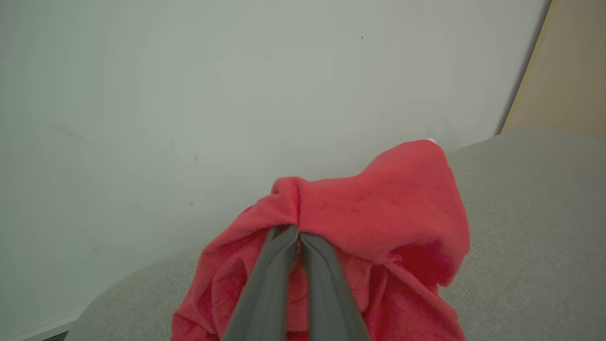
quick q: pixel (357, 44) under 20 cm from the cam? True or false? false
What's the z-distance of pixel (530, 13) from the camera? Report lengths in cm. 60.4
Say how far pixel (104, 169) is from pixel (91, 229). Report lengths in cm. 11.5
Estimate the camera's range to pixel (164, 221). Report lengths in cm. 43.0
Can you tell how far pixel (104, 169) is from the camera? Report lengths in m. 0.350
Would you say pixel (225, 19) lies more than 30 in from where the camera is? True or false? false
